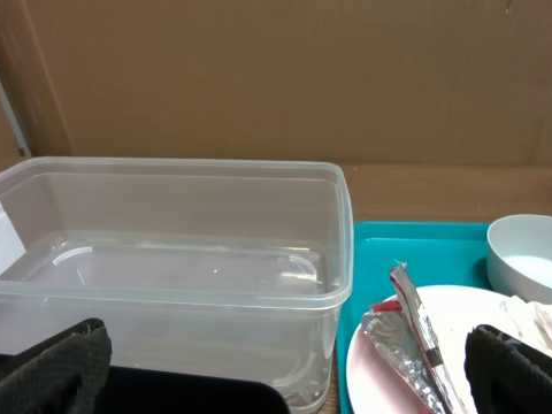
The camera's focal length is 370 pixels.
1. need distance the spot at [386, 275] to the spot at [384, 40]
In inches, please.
The distance is about 13.2 in.
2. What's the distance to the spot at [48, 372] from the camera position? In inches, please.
The camera is 2.9 in from the spot at [48, 372].
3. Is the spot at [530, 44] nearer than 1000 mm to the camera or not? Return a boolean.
True
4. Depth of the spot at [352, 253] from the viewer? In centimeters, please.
Looks like 22.8 cm.
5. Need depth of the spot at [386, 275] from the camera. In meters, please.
0.360 m or so.
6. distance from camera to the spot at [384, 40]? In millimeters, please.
About 512 mm.
